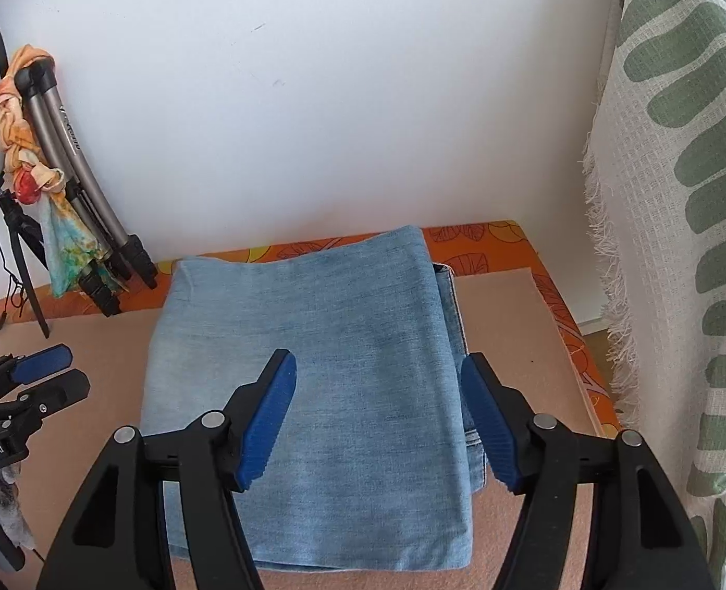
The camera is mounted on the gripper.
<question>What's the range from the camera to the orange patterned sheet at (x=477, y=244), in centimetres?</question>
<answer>34.3 cm</answer>
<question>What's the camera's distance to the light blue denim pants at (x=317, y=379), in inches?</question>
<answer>8.3 in</answer>
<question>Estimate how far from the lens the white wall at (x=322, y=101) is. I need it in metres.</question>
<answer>0.242 m</answer>
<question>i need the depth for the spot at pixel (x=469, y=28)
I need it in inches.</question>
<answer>7.5 in</answer>
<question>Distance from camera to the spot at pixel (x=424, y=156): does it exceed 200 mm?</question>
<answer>Yes</answer>
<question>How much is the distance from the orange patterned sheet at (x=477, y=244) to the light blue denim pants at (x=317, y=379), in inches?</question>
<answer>9.3 in</answer>
